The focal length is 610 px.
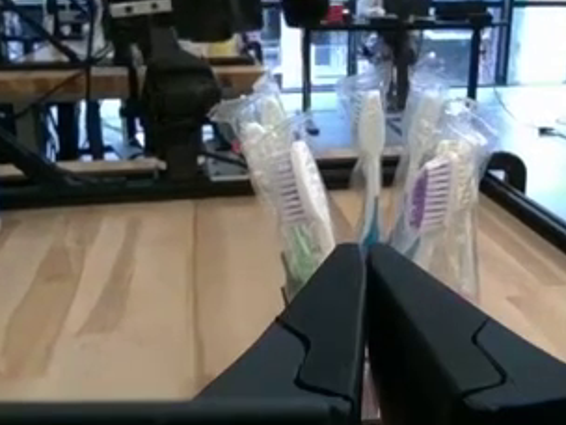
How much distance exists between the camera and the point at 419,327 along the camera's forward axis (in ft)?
0.246

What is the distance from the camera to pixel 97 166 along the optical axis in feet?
2.616

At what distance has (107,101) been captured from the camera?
1746 millimetres

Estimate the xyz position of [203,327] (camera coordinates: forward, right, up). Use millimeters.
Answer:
(470, -59, -86)

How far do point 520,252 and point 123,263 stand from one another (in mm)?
376

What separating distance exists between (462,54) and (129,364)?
468.5 cm

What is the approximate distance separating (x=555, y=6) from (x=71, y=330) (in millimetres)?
5240

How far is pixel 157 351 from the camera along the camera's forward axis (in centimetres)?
44.3

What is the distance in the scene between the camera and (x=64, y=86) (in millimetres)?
1626

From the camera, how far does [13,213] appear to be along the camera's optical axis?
686 mm

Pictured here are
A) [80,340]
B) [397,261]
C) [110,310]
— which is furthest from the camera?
[110,310]

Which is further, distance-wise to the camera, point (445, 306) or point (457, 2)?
point (457, 2)

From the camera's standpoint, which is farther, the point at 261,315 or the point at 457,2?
the point at 457,2

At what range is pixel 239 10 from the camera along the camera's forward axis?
0.482m

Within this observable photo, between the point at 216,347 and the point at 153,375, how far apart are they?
0.163 feet

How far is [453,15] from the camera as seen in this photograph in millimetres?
4273

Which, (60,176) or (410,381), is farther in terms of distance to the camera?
(60,176)

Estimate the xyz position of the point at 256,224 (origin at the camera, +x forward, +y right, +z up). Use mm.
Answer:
(654, -28, -12)

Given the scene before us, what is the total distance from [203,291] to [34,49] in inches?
68.19

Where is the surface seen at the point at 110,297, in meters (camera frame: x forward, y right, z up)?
(0.515, -0.141, -0.069)

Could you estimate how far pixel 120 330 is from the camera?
0.467 metres

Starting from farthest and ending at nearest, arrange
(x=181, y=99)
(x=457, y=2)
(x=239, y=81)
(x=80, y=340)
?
(x=457, y=2)
(x=239, y=81)
(x=181, y=99)
(x=80, y=340)

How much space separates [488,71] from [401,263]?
5.288 meters
